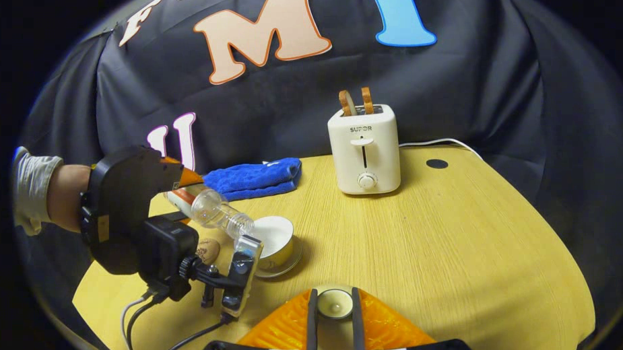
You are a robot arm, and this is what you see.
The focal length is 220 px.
<question>distance from camera to the toaster at (x=364, y=153)? Measure in cm.</question>
<answer>~36.9 cm</answer>
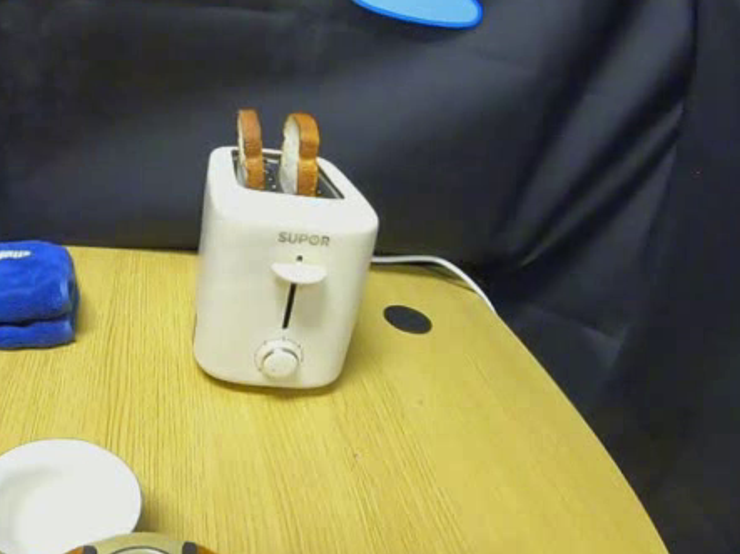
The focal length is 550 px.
<question>distance from camera to the point at (x=17, y=438)? Measure in cm.</question>
<answer>~29.4 cm</answer>
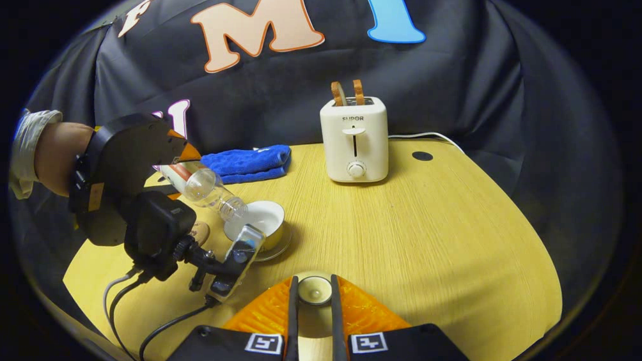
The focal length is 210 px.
<question>distance from camera to the toaster at (x=354, y=139)? Measure in cm.</question>
<answer>~35.8 cm</answer>
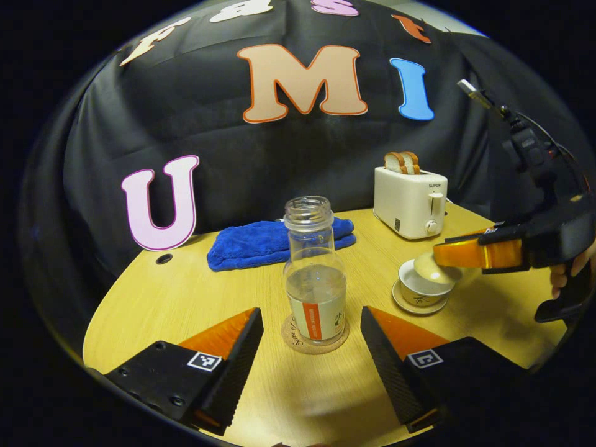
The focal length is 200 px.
<question>distance from camera to the round cork coaster at (x=317, y=349)? Measure in cm.</question>
<answer>~19.5 cm</answer>
